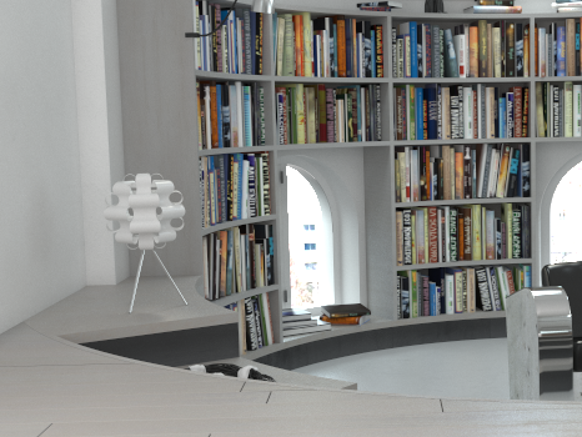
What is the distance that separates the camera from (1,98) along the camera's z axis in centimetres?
408

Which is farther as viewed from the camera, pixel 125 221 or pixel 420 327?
pixel 420 327

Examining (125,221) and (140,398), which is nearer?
(140,398)

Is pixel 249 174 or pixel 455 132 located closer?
pixel 249 174

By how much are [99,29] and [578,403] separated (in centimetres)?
307

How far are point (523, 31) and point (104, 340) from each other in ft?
12.8

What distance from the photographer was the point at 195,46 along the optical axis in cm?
538

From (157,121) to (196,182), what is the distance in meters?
0.33

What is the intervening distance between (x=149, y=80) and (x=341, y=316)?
2103 millimetres

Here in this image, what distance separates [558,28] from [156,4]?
2.79 metres

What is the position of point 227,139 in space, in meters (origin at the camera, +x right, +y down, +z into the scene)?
(-0.32, -0.41, 5.86)

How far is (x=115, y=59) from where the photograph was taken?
206 inches

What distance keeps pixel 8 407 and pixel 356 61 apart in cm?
413

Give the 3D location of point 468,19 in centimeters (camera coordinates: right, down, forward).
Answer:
(112, -125, 690)

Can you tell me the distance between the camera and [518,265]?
7213 millimetres

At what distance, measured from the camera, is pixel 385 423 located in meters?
2.60

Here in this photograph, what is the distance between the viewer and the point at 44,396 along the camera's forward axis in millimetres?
3038

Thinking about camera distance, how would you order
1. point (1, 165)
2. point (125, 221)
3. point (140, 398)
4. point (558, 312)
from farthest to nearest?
point (558, 312), point (125, 221), point (1, 165), point (140, 398)

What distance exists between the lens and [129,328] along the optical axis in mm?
4043

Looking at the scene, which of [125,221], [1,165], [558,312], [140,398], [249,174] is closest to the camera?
[140,398]

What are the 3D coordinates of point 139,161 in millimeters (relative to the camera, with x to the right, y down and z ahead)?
(-704, -265, 5326)

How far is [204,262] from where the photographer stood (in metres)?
5.60

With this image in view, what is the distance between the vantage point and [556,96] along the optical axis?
272 inches
